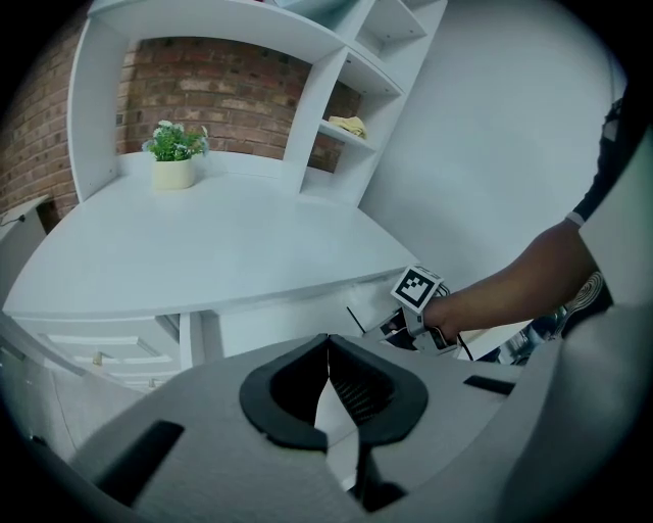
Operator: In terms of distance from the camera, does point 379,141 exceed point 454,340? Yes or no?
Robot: yes
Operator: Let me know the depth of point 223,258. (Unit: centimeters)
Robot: 20.9 centimeters
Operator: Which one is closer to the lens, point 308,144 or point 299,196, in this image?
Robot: point 308,144
